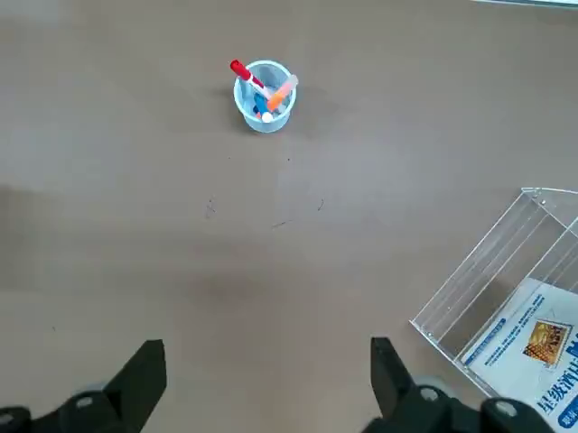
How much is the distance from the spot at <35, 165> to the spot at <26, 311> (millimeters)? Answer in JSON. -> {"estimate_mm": 261}
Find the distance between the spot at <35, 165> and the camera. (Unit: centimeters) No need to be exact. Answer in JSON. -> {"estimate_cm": 60}
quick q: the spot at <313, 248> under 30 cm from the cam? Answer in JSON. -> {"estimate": false}
